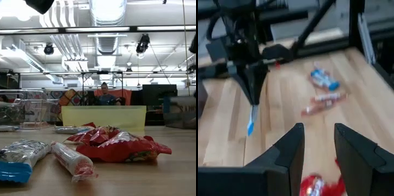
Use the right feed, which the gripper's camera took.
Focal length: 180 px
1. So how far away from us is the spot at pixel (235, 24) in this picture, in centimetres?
32.6 cm
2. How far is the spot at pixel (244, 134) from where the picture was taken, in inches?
15.7 in
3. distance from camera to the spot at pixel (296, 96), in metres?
0.464 m
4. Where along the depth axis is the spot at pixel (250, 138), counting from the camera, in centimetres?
38.9 cm
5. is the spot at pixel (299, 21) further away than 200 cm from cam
No
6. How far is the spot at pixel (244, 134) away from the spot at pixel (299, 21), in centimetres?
65.5 cm
